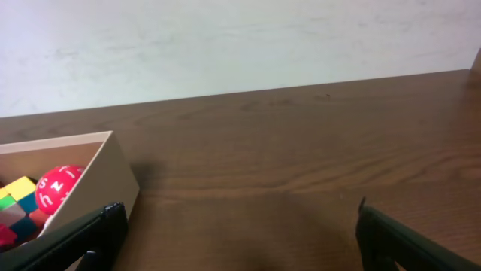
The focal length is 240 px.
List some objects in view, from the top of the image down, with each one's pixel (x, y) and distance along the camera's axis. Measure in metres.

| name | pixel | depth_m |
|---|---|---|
| cardboard box | [107, 178] | 0.279 |
| red ball | [53, 187] | 0.277 |

